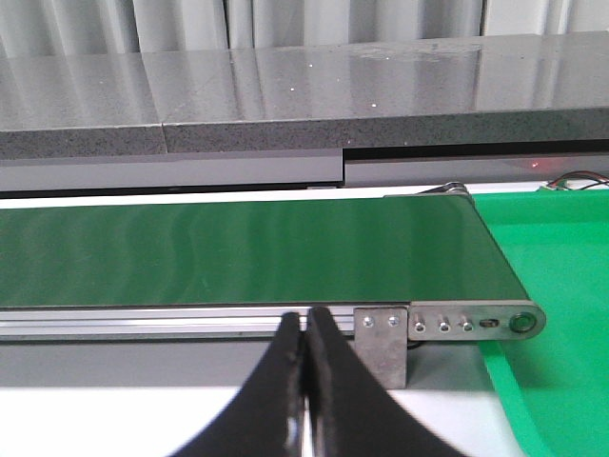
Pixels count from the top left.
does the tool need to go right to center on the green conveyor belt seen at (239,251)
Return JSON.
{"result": false}

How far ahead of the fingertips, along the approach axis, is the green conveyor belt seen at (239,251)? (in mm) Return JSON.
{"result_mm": 229}

